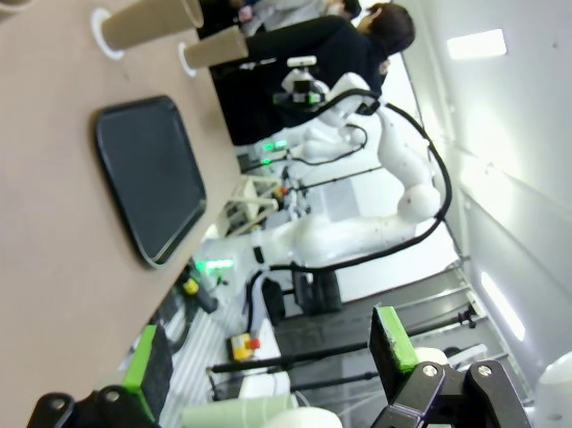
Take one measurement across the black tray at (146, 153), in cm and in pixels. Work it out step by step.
Physical span ~ 26.5 cm
Edge pixels: (128, 103), (177, 245)
Apparent span = sqrt((177 - 128)**2 + (245 - 103)**2) = 150 px
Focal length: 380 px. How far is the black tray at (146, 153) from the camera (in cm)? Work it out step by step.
Depth = focal length * physical span / apparent span = 380 * 26.5 / 150 = 67.1 cm
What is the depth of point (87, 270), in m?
0.428
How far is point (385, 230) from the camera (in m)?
1.021
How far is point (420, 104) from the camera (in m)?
4.148
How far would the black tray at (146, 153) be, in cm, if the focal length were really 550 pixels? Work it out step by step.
Depth = focal length * physical span / apparent span = 550 * 26.5 / 150 = 97.2 cm
